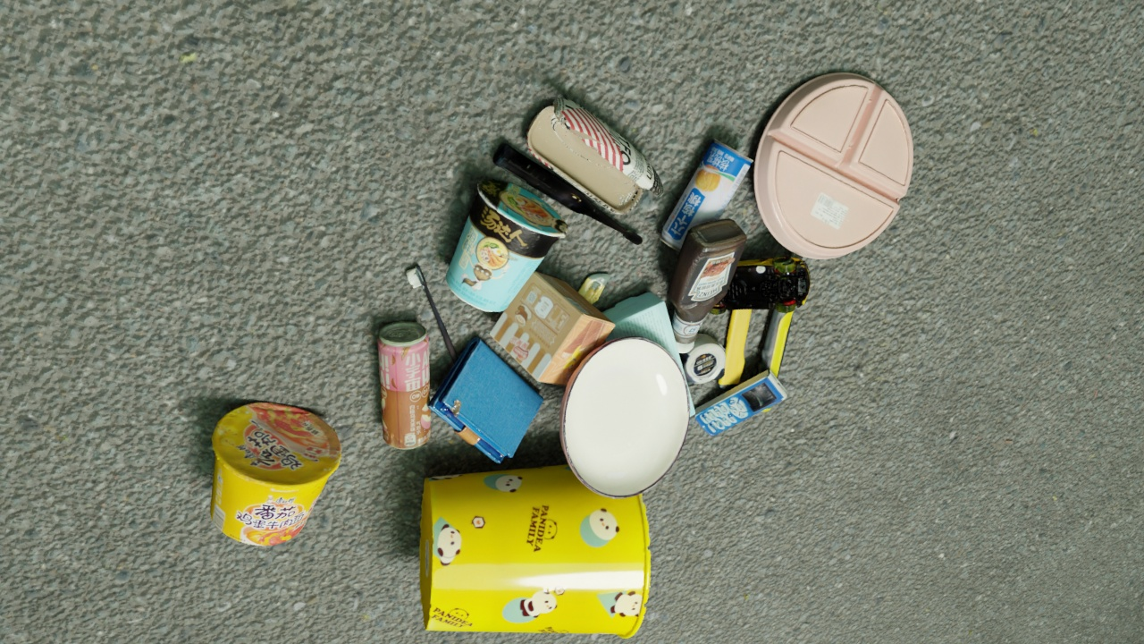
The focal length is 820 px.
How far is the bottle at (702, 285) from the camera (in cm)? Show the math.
Edge pixels: (734, 220), (681, 352)
True span parallel to the image plane: about 17.4 cm
Span in pixels = sqrt((734 - 681)^2 + (352 - 220)^2) = 142 px
Depth = focal length * true span / span in pixels = 820 * 17.4 / 142 = 100.5 cm
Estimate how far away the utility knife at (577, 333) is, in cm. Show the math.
Edge pixels: (564, 281), (553, 384)
True span parallel to the image plane: about 12.9 cm
Span in pixels = sqrt((564 - 553)^2 + (384 - 281)^2) = 104 px
Depth = focal length * true span / span in pixels = 820 * 12.9 / 104 = 101.7 cm
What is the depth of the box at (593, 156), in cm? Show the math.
Edge pixels: (541, 108), (658, 193)
True span parallel to the image plane: about 16.1 cm
Span in pixels = sqrt((658 - 541)^2 + (193 - 108)^2) = 145 px
Depth = focal length * true span / span in pixels = 820 * 16.1 / 145 = 91.0 cm
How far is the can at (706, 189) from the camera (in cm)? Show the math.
Edge pixels: (732, 149), (675, 249)
True span parallel to the image plane: about 13.9 cm
Span in pixels = sqrt((732 - 675)^2 + (249 - 149)^2) = 115 px
Depth = focal length * true span / span in pixels = 820 * 13.9 / 115 = 99.1 cm
